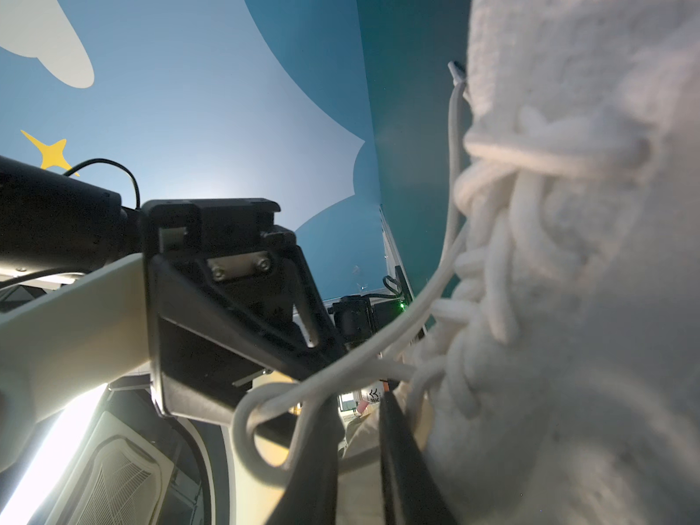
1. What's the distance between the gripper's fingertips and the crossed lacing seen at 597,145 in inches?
3.5 inches
